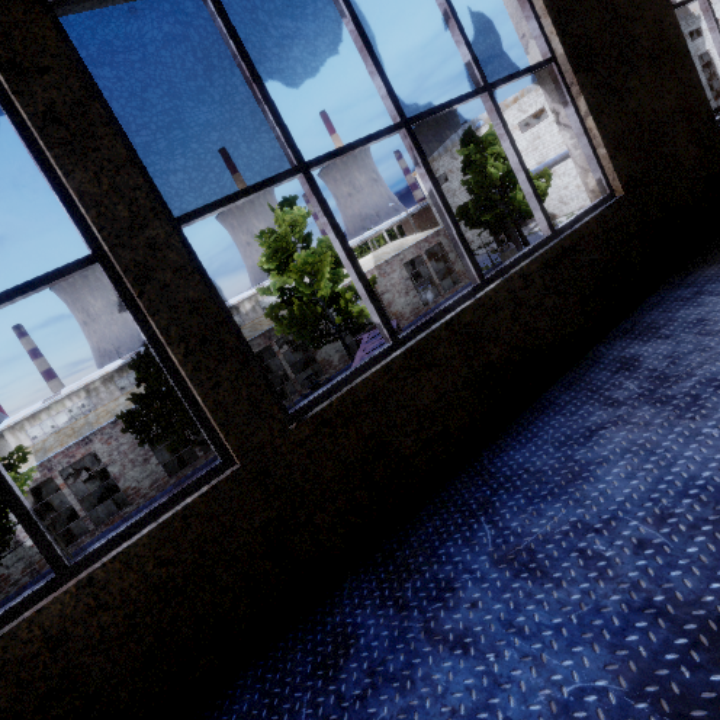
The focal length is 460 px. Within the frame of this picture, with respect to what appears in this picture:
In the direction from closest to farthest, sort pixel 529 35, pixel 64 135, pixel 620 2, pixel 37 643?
pixel 37 643 < pixel 64 135 < pixel 529 35 < pixel 620 2

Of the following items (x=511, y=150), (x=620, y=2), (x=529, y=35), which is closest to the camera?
(x=511, y=150)

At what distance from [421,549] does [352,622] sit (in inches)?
21.5

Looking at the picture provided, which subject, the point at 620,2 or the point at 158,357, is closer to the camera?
the point at 158,357

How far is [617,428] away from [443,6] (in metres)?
3.32

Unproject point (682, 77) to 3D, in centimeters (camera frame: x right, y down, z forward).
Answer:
(324, -286, 502)

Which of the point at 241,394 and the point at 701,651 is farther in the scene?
the point at 241,394

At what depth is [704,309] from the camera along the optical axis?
12.1 feet

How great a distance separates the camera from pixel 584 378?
11.8ft

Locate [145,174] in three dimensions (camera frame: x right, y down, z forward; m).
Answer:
(-1.16, -1.00, 2.41)

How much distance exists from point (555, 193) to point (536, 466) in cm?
4814

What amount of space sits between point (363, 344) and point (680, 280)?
13.0m

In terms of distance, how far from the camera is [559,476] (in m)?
2.68

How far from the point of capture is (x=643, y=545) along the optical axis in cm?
202

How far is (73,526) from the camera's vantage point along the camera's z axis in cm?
2779

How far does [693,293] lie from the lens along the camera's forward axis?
4.05 meters

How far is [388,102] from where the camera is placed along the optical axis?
3292 mm

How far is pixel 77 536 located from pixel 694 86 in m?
30.6

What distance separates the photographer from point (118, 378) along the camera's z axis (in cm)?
4067

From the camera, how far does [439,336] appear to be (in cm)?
323

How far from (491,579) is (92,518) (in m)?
23.7

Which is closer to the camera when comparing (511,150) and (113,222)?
(113,222)

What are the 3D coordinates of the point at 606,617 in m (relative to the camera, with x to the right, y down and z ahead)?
(0.90, 0.95, 1.80)
